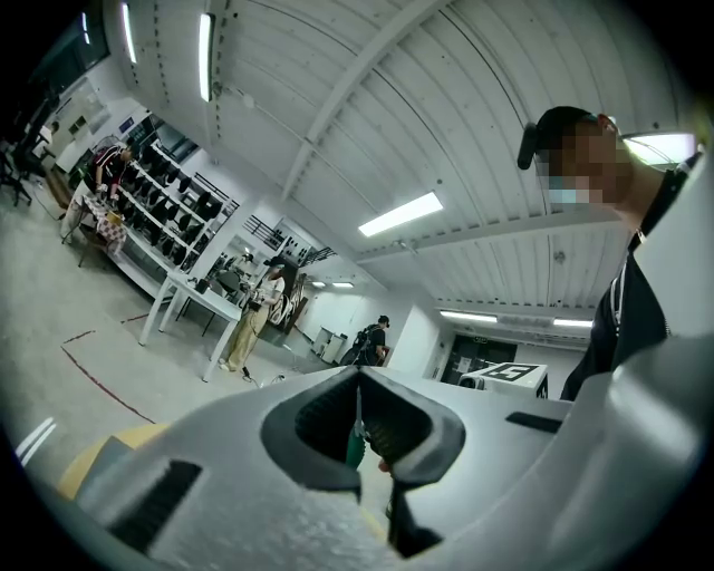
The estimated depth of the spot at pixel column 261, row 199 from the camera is 9.1 ft.
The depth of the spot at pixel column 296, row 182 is 8.7 ft.
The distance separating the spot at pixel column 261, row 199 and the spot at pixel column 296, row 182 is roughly 2.5 ft.
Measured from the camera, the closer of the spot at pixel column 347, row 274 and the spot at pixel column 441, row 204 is the spot at pixel column 441, row 204.
